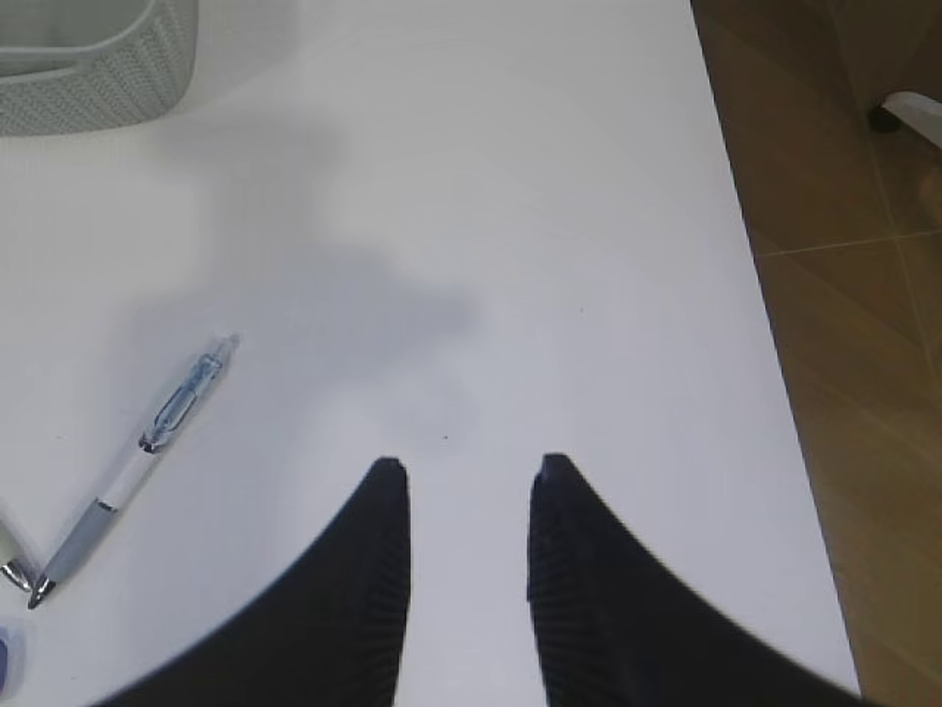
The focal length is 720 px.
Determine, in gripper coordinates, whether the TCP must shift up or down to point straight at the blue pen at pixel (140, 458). Move the gripper down.
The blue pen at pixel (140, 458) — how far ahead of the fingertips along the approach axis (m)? Looks like 0.197 m.
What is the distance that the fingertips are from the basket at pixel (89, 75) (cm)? 29.7 cm away.
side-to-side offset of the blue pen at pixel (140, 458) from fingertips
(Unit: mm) Something like 154 mm to the left.
